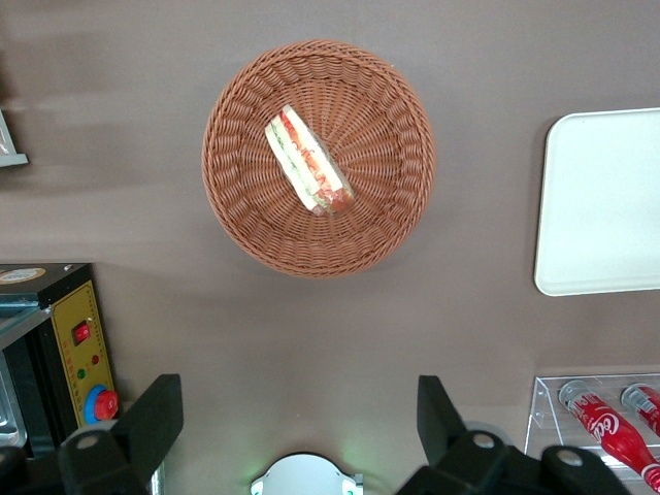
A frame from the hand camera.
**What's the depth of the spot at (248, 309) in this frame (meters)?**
0.622

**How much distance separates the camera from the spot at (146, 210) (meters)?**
0.573

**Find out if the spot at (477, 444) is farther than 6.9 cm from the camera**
yes

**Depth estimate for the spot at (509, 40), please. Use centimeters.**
51.1

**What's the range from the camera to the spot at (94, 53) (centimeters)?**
51.1

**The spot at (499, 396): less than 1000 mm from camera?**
yes

